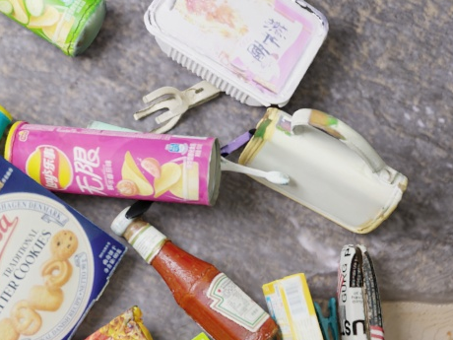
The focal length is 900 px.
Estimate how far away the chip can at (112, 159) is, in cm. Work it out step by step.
Edge pixels: (3, 155), (221, 173)
Real size across the line of sight ≈ 22.2 cm
Size in pixels = √((221 − 3)² + (173 − 155)²) = 219 px
Depth = focal length × real size ÷ size in pixels = 900 × 22.2 ÷ 219 = 91.2 cm
